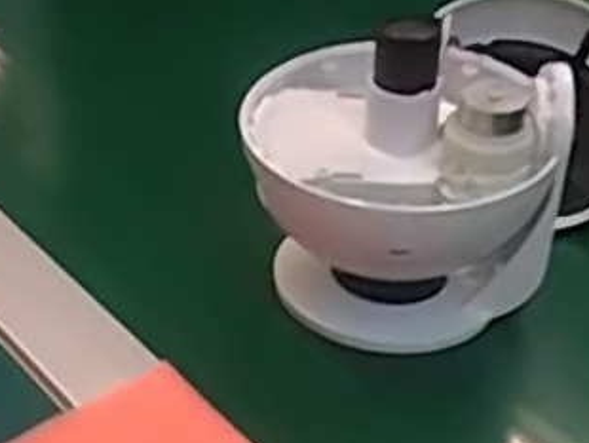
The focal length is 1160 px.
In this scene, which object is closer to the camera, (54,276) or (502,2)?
(502,2)

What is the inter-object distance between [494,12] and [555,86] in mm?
145

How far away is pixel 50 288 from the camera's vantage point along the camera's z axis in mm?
893

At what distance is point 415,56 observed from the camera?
42.1 centimetres

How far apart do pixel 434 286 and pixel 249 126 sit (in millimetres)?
98

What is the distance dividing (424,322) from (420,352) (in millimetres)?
12

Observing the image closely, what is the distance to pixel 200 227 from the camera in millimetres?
1521

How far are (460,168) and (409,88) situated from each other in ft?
0.112

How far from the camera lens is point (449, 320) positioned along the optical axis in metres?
0.463

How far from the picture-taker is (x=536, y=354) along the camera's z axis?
612 mm

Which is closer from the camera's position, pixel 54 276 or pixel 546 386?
pixel 546 386

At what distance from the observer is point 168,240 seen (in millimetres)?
1497

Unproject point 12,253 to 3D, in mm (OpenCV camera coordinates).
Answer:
(-214, 24, 870)

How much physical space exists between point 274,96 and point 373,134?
5.0 centimetres

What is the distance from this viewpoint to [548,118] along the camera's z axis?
425 mm

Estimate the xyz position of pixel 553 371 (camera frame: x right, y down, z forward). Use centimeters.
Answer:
(13.6, 7.9, 61.5)

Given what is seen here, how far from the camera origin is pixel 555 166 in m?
0.427

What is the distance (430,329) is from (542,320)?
16.2cm

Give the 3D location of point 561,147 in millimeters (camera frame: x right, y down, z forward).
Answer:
(96, -26, 428)

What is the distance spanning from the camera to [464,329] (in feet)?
1.509
